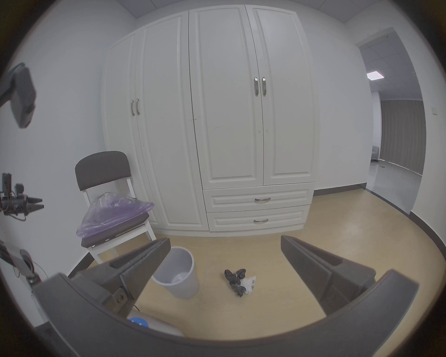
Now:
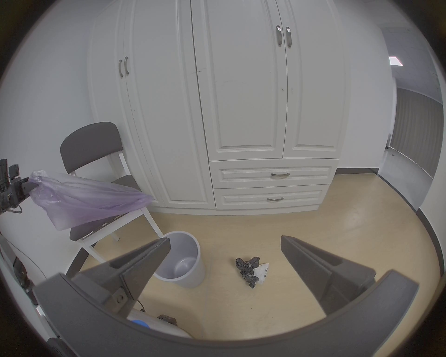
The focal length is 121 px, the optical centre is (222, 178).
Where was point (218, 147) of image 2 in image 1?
[210, 178]
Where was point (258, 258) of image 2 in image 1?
[244, 270]
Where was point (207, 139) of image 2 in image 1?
[201, 172]
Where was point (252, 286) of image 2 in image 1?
[240, 295]
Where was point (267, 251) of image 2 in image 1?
[255, 266]
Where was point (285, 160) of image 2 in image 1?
[265, 187]
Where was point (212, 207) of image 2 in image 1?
[206, 229]
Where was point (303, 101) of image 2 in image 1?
[277, 139]
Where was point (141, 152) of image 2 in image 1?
[146, 179]
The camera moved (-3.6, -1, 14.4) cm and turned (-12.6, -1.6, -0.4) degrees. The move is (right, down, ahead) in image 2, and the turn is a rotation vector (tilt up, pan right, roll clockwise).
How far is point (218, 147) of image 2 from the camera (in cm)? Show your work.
Same point in image 1: (210, 178)
Lens distortion: small
With the camera's turn undone = (210, 178) rotated by (12.6, 1.6, 0.4) degrees = (213, 151)
Parallax in x = 213 − 218 = -5 px, too small to triangulate
Estimated depth ≈ 60.2 cm
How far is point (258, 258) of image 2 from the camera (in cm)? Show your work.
Same point in image 1: (244, 270)
Lens distortion: too large to triangulate
Estimated depth ≈ 46.2 cm
